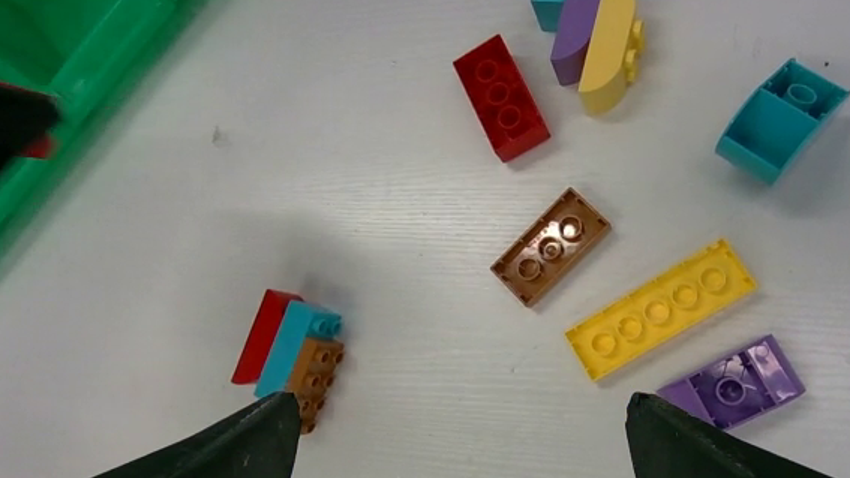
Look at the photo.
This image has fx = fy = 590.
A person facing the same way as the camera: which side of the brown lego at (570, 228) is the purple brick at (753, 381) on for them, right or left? right
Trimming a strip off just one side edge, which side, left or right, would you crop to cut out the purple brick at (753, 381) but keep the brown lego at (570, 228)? right
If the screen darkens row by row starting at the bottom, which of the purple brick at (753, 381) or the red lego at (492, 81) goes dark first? the purple brick
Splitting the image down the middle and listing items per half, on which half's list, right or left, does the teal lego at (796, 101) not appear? left
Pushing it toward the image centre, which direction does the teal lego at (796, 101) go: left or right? left
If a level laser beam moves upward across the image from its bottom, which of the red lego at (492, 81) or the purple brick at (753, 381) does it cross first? the purple brick
